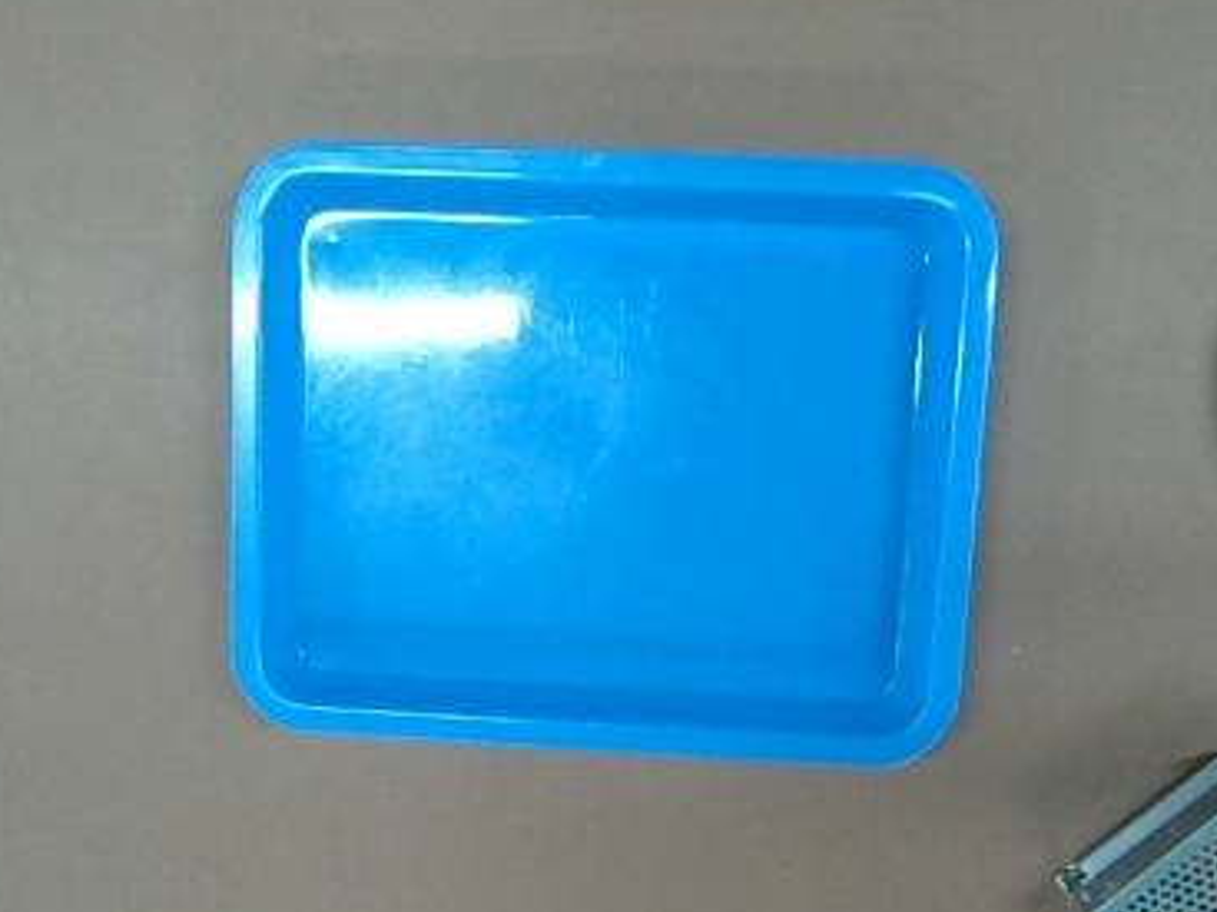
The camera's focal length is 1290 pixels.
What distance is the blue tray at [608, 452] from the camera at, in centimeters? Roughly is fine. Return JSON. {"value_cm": 60}
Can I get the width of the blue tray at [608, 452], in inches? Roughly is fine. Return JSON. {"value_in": 13}
